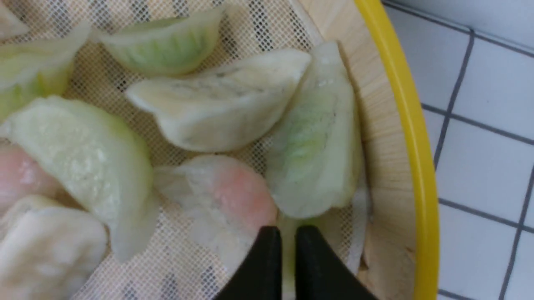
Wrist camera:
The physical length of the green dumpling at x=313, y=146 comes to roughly 57 millimetres.
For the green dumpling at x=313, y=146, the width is 28 millimetres.
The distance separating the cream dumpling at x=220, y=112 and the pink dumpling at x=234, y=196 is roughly 28 millimetres.
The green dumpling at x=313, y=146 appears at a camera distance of 119 millimetres.
